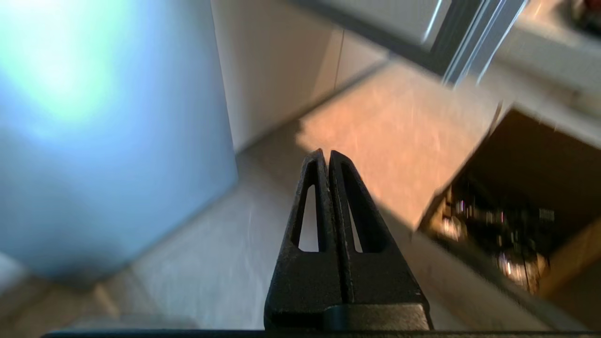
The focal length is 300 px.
Looking at this photo, what's the depth of the surface at x=48, y=83?
A. 0.5 m
B. 1.2 m
A. 0.5 m
Let me know the depth of the surface at x=406, y=90.
A. 1.1 m
B. 1.7 m
B. 1.7 m
depth from camera for the surface at x=561, y=102
A. 2.5 m
B. 1.7 m
B. 1.7 m
How far into the scene is the surface at x=443, y=150, counting from the camera?
A. 12.8 m
B. 1.4 m
C. 2.9 m
D. 6.1 m
B. 1.4 m
